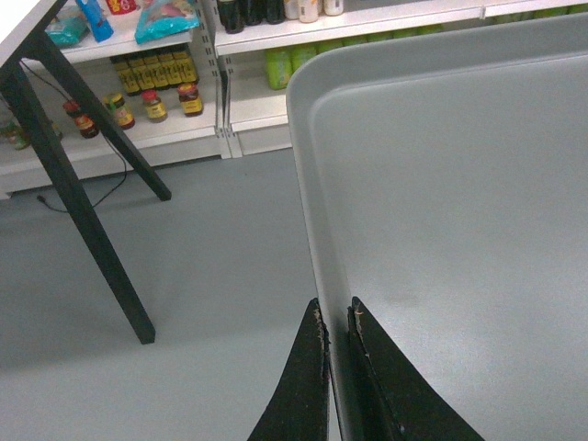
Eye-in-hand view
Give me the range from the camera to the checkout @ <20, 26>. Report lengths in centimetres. 67.8 centimetres
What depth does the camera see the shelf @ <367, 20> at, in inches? 48.6 inches
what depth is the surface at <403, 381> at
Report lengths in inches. 2.7 inches
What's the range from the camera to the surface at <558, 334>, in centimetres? 10.0 centimetres
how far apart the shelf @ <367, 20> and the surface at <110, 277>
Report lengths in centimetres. 112.2 centimetres
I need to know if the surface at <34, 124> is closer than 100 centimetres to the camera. Yes
